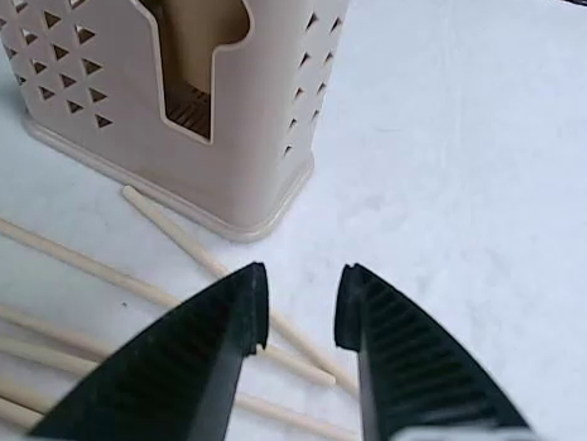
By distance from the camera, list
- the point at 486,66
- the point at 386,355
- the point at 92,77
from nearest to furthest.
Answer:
the point at 386,355
the point at 92,77
the point at 486,66

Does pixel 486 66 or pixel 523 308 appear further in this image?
pixel 486 66

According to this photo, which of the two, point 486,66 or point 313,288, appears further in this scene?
point 486,66

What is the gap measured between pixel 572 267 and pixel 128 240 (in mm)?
225

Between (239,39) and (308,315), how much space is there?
131 millimetres

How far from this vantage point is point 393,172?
12.59 inches

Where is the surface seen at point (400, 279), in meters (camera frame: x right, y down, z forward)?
(0.052, 0.029, 0.278)

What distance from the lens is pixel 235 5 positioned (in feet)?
0.558

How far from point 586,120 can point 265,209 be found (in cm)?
23.4

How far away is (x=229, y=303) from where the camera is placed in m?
0.122

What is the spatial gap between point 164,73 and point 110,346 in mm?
114

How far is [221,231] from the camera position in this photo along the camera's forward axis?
278mm

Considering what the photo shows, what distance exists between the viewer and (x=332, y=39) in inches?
8.80

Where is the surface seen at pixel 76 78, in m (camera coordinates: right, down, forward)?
(-0.092, -0.060, 0.244)

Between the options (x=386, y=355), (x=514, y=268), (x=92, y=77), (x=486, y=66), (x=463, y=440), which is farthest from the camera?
(x=486, y=66)

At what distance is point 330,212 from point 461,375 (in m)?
0.204

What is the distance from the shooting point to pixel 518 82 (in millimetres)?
380

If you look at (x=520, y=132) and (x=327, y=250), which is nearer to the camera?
(x=327, y=250)

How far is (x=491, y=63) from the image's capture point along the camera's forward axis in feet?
1.274

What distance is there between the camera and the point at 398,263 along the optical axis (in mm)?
284

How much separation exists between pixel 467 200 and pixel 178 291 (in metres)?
0.164

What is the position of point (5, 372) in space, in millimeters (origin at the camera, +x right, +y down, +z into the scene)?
(-113, 59, 231)

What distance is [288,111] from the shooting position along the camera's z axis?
21.8 centimetres
